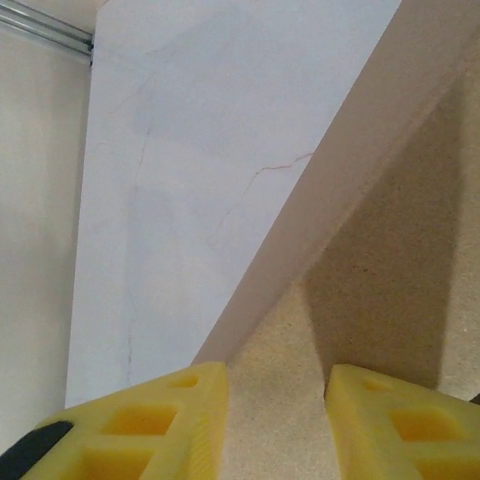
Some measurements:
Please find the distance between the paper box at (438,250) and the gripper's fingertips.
4.7 centimeters, roughly.
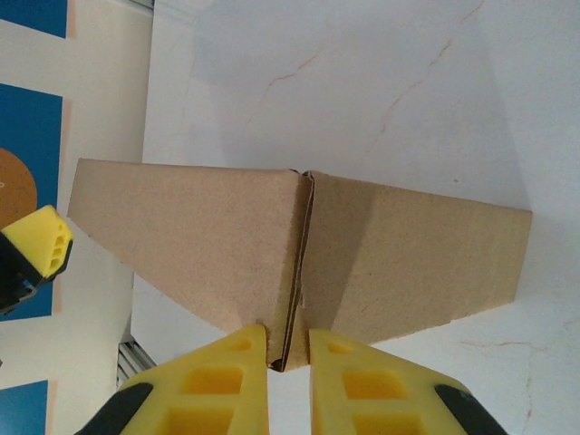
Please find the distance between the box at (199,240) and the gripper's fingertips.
4.8 centimeters, roughly.
